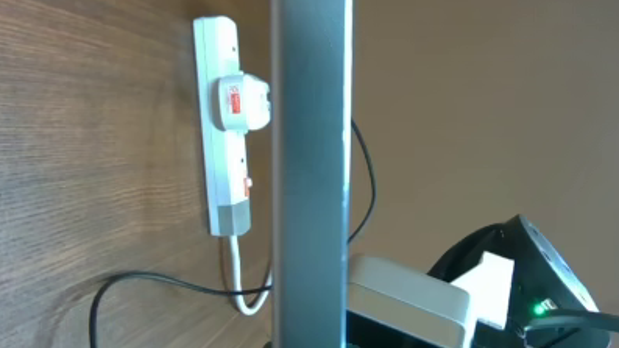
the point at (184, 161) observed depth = 43 cm
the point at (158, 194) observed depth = 39 cm
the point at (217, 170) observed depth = 47 cm
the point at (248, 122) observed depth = 45 cm
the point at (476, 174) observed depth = 79 cm
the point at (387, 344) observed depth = 15 cm
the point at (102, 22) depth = 33 cm
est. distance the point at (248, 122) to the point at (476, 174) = 47 cm
